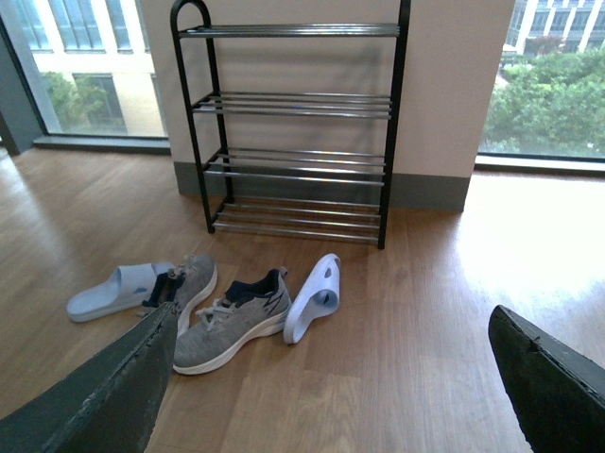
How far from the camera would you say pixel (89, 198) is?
Looks like 1286 millimetres.
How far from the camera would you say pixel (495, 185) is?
Looks like 1309 millimetres.
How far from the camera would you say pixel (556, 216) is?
Looks like 1131 millimetres.
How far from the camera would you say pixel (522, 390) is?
Looks like 85 millimetres.
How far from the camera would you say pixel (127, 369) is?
Looks like 74 millimetres.
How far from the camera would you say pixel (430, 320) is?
Looks like 796 millimetres.
